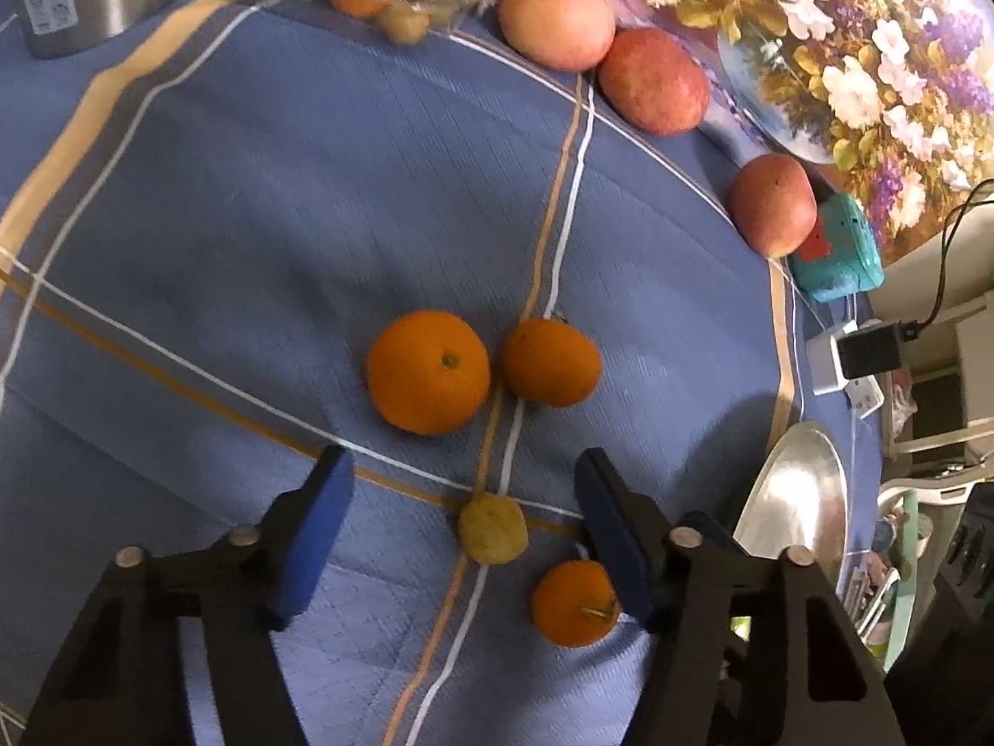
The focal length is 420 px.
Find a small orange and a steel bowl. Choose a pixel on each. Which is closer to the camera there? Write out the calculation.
Small orange: pixel (428, 373), depth ~ 12.1 cm
Steel bowl: pixel (797, 503), depth ~ 23.0 cm
Compare the depths: 12.1 < 23.0
Closer: small orange
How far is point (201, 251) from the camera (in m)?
0.13
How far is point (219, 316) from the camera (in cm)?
12.7
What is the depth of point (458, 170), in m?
0.17
